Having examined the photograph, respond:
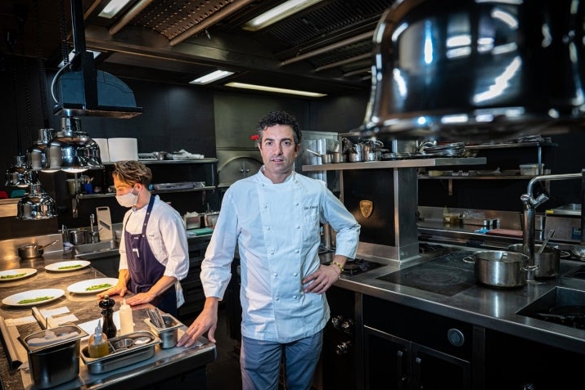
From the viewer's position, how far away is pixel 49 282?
293 centimetres

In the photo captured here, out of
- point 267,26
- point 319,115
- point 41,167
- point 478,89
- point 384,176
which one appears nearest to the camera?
point 478,89

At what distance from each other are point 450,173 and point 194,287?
392 centimetres

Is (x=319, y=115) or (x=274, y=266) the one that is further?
(x=319, y=115)

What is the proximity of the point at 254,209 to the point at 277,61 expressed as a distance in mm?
2965

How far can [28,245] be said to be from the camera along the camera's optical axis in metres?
3.86

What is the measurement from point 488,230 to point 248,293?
3.99 metres

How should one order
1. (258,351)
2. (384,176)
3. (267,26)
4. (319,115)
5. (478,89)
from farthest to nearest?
1. (319,115)
2. (267,26)
3. (384,176)
4. (258,351)
5. (478,89)

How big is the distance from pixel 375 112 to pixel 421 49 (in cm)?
8

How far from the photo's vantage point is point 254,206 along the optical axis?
6.88 ft

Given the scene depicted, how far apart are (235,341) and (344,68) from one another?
368 centimetres

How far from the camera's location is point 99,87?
207 centimetres

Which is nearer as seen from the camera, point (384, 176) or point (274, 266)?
point (274, 266)

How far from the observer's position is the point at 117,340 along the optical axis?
1.68 m

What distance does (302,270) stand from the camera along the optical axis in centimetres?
209

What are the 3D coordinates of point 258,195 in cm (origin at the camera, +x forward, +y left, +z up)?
(211, 19, 0)

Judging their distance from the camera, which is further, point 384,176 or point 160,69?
point 160,69

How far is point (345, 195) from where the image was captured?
3394mm

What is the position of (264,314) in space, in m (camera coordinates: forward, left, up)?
(2.02, 0.15, -0.63)

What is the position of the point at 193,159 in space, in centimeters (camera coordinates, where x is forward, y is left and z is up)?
(565, 145, 53)

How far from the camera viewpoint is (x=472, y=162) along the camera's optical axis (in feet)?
9.01

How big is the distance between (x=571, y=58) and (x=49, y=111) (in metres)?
5.48

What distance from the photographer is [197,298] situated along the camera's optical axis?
5.09m
